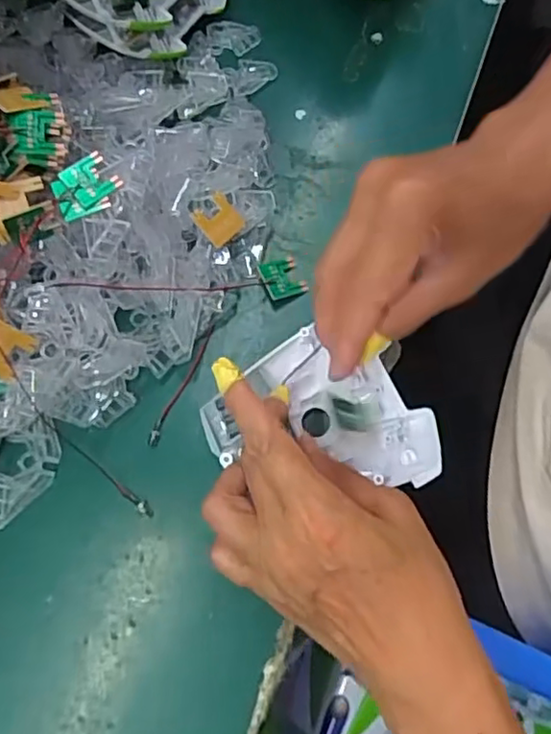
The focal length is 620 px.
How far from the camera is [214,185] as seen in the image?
0.36m

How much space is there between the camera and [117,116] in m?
0.37

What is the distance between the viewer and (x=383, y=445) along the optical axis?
0.33m

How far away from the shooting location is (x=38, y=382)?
12.73 inches

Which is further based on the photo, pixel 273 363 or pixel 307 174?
pixel 307 174

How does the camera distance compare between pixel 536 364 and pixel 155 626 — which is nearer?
pixel 155 626

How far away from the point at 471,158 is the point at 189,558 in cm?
23.8

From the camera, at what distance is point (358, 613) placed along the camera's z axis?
0.884 ft

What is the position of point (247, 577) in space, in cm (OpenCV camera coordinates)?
(-1.3, 9.4, 29.9)

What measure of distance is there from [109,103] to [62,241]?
3.86 inches

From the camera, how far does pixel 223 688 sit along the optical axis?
0.32m

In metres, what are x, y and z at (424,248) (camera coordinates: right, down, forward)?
(0.058, -0.047, 0.234)

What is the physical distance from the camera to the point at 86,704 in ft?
1.03

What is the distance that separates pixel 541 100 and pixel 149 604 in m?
0.31

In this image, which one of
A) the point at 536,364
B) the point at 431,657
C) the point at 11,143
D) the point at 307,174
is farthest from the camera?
the point at 536,364

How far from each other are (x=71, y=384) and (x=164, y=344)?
0.05m

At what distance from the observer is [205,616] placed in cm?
32.6

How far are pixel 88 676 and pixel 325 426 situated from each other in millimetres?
164

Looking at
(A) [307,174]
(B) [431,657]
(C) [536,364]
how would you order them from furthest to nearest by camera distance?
1. (C) [536,364]
2. (A) [307,174]
3. (B) [431,657]

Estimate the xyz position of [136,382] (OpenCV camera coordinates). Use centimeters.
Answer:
(-7.7, 0.7, 34.9)

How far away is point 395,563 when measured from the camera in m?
0.27
